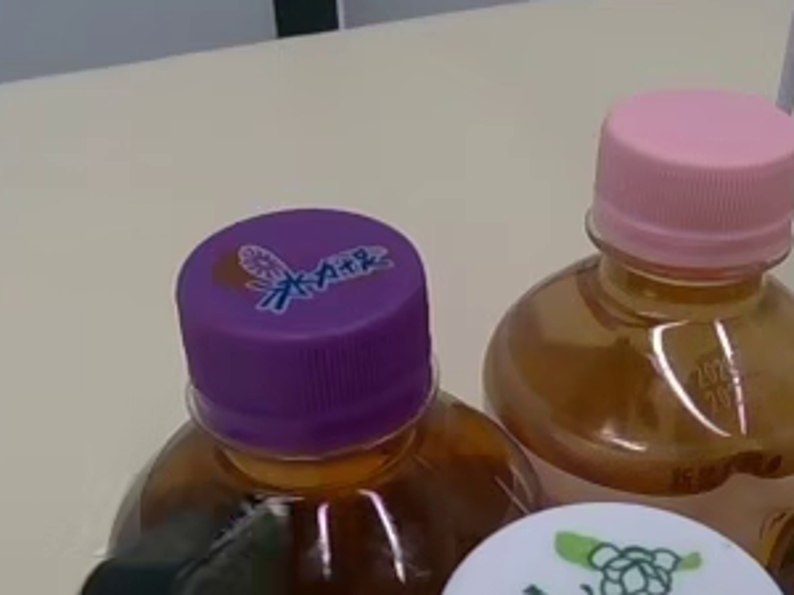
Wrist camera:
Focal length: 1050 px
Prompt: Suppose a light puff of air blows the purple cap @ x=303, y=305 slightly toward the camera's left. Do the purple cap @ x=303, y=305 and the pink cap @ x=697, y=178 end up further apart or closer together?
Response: further apart

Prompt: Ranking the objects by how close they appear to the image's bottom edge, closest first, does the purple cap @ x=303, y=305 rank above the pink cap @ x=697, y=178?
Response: yes

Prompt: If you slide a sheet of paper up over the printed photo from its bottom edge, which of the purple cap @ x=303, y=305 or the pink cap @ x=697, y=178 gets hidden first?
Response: the purple cap

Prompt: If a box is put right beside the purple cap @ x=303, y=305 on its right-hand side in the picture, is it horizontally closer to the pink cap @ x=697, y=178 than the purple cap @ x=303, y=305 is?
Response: yes

